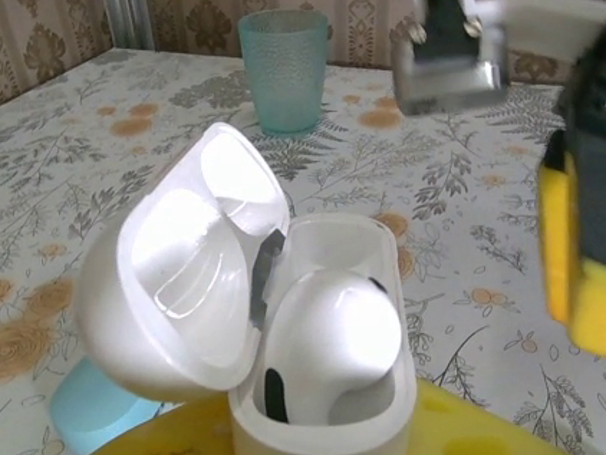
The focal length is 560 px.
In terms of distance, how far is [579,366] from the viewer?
28.1cm

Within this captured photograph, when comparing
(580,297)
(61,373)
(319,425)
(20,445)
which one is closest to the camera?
(319,425)

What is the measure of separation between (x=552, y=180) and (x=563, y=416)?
0.12m

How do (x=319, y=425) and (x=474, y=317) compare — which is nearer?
(x=319, y=425)

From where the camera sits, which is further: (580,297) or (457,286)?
(457,286)

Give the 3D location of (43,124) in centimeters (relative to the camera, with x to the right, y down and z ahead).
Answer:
(-25.6, -10.2, 55.3)

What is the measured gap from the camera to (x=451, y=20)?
0.18 metres

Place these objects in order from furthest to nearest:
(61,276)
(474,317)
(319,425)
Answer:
(61,276), (474,317), (319,425)

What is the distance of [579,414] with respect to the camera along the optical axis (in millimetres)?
259

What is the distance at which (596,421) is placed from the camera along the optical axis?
255 millimetres

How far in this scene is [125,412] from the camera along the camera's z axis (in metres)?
0.24

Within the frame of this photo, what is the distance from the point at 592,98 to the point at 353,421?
0.13 m

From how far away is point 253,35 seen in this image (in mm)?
447

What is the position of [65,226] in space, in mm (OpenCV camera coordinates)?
(-171, -1, 405)

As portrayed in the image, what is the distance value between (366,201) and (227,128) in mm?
325

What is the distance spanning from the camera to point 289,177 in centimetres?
44.9

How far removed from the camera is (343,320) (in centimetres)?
6.7

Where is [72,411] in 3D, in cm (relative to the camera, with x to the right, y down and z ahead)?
(-9.9, 7.9, 24.2)

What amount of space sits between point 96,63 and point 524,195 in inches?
21.41

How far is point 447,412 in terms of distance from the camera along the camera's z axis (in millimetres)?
76

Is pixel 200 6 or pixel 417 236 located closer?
pixel 417 236

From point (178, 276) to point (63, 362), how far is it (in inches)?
10.54

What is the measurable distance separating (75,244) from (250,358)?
0.35 meters
